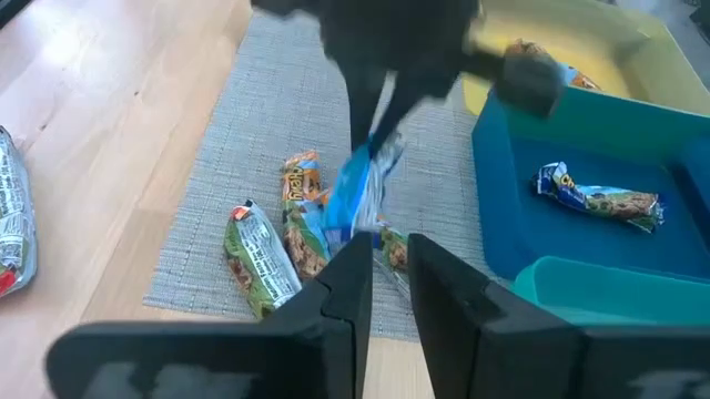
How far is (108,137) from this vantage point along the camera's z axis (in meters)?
0.298

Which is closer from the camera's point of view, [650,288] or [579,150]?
[650,288]

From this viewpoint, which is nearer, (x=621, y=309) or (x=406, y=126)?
(x=621, y=309)

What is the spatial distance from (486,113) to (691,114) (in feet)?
0.676

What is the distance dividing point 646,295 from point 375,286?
0.204 m

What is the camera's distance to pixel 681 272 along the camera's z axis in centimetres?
33.4

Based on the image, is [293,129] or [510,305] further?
[293,129]

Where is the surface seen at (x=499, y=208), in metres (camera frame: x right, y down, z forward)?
(0.116, 0.009, 0.288)

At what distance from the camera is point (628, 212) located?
13.13 inches

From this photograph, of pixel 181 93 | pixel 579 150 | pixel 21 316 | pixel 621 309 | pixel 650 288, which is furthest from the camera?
pixel 579 150

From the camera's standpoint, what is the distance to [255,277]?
237mm

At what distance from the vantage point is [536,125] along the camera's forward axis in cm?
37.9

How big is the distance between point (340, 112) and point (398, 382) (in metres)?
0.245

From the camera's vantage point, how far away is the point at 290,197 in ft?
0.916

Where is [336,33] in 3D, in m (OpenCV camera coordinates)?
(-0.010, -0.094, 0.208)

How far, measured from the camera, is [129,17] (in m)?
0.378

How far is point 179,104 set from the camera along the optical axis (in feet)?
1.082

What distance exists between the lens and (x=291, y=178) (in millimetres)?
289

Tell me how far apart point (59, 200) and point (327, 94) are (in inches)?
9.57

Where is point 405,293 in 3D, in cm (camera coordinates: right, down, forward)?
(3.8, 7.1, 26.9)

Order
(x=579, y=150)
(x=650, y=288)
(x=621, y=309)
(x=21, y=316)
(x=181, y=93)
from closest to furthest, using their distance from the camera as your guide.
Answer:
(x=21, y=316) → (x=650, y=288) → (x=621, y=309) → (x=181, y=93) → (x=579, y=150)

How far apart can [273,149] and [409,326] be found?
187 mm

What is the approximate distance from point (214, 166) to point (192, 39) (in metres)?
0.167
